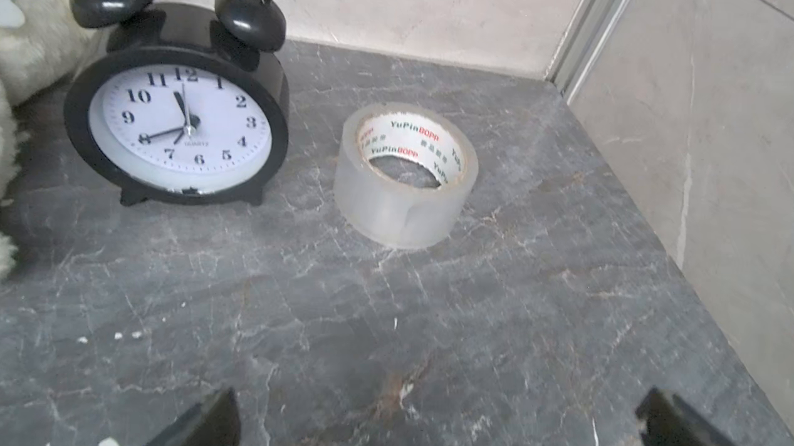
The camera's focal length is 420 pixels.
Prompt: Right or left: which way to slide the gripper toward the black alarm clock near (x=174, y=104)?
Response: left

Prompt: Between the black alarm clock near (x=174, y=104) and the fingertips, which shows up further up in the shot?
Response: the black alarm clock near (x=174, y=104)

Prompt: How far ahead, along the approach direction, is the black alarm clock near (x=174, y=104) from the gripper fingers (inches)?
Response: ~6.0 in

